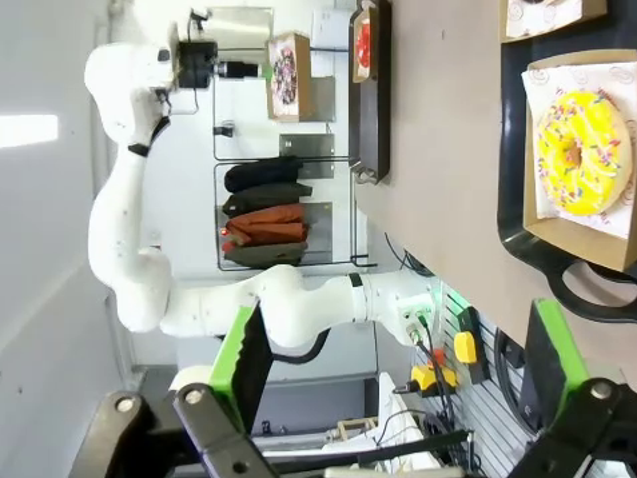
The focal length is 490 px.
**Depth check: which is nearer the camera, the paper box near [287, 88] or the yellow donut?**
the yellow donut

**I need the length of the paper box near [287, 88]. Roughly is fine.**
~14 centimetres

**Measure the straight-line distance from the paper box near [287, 88] to the yellow donut near [585, 162]. Roughly is fine.**
~54 centimetres

